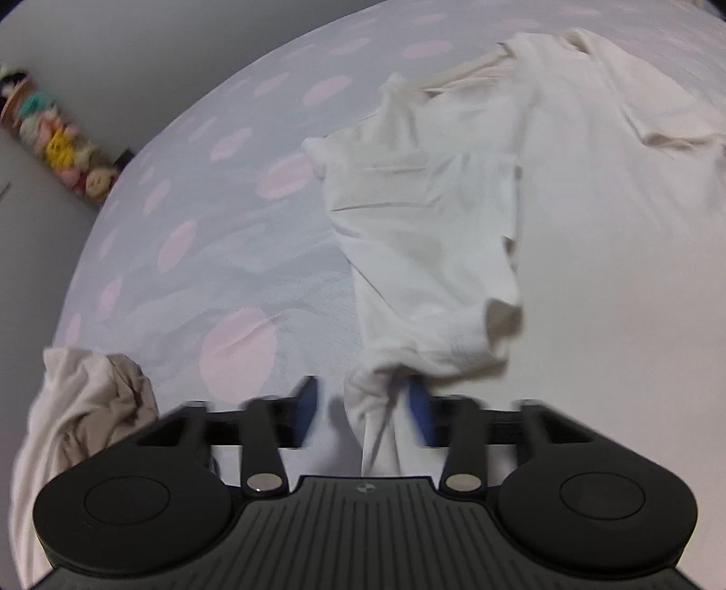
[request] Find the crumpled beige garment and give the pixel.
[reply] <86, 400>
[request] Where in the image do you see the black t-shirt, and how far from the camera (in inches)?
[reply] This image doesn't seem to have a black t-shirt in it.
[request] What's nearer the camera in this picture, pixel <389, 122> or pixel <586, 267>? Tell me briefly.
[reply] Pixel <586, 267> sits closer.
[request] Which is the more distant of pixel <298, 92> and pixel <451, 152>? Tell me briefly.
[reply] I'd go with pixel <298, 92>.
